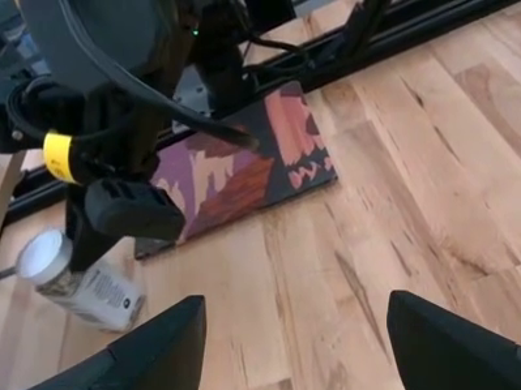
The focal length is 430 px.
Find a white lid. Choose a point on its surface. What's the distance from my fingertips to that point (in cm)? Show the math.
Where the fingertips would meet: pixel (303, 313), depth ≈ 11.0 cm
White lid: pixel (45, 256), depth ≈ 31.5 cm
Ahead = object depth - fingertip depth = 31.5 - 11.0 = 20.5 cm
Right of the fingertips ≈ -17.4 cm
Down from the fingertips ≈ -0.6 cm
Straight-line distance = √(ahead² + right² + down²) = √(20.5² + (-17.4)² + (-0.6)²) = 26.9 cm
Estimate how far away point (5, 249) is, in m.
0.54
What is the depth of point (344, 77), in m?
0.48
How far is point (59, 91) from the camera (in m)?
0.25
